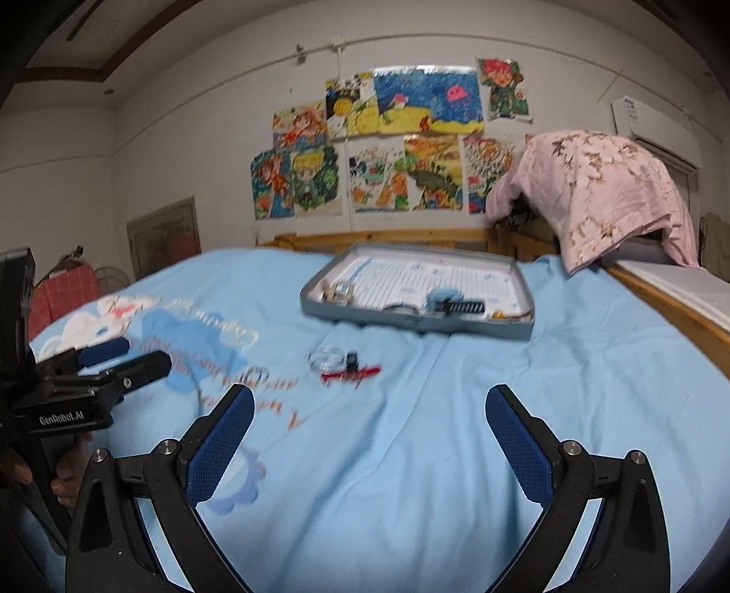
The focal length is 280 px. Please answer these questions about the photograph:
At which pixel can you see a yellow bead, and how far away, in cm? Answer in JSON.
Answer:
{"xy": [500, 315], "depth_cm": 36.0}

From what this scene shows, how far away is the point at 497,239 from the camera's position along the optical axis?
3.766ft

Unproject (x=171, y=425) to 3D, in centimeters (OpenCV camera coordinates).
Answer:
(-20.0, 12.0, 21.7)

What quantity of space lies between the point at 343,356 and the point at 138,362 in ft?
0.828

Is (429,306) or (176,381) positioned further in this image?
(429,306)

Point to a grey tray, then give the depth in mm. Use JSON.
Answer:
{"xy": [411, 322], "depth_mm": 375}

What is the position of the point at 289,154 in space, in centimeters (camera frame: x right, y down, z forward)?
(-39.7, -78.5, 124.6)

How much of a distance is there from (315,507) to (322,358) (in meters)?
0.208

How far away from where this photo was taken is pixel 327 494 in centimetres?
16.0

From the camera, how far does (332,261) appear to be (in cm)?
54.7

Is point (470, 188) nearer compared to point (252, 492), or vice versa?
point (252, 492)

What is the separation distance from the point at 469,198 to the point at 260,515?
1.334m

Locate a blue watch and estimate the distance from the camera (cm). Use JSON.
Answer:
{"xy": [456, 304], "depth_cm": 33.2}

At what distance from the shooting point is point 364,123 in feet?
3.702

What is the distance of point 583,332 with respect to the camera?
27.0 centimetres

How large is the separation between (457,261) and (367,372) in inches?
14.15

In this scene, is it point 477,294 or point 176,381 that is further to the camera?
point 477,294

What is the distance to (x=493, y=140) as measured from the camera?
104.0 centimetres

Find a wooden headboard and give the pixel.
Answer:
(390, 236)

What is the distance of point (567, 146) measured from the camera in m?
0.467

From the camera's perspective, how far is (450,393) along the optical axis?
0.823ft
